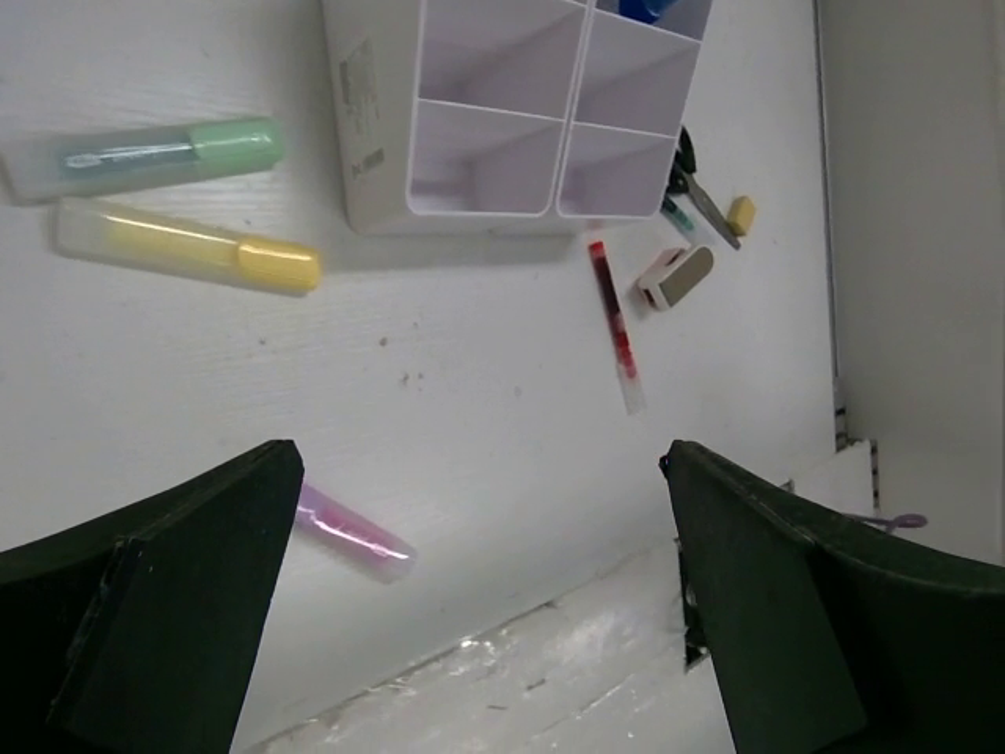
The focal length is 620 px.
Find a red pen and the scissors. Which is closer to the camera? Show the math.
Red pen: pixel (599, 255), depth ≈ 47.3 cm
Scissors: pixel (682, 184), depth ≈ 52.9 cm
Comparison: 47.3 < 52.9
Closer: red pen
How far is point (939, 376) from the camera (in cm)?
70.7
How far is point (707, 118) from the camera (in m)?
0.559
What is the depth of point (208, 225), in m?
0.301
